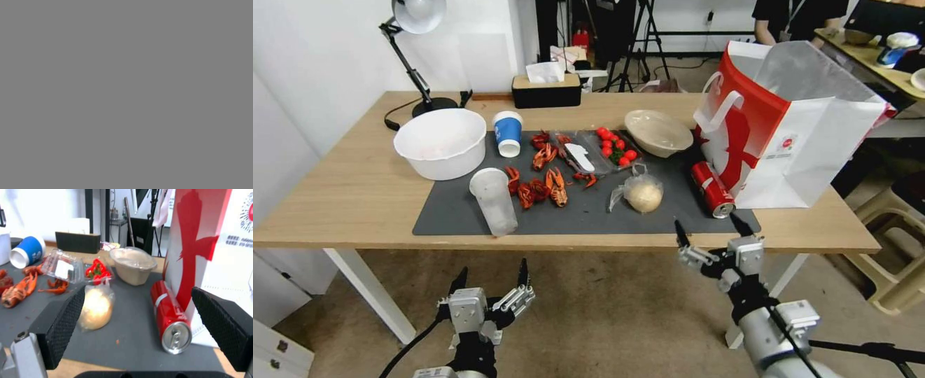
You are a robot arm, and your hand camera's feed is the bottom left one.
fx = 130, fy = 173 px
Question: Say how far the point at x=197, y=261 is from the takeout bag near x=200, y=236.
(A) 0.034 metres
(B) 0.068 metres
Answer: A

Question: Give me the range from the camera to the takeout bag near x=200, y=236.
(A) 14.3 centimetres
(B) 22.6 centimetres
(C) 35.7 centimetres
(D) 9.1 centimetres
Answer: B

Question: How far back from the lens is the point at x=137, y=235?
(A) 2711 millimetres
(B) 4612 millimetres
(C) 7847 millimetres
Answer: A

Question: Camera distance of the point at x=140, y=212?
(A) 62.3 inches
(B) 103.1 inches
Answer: B

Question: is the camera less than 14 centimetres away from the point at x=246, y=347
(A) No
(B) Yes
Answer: B

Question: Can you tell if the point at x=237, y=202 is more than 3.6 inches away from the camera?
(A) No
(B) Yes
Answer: B

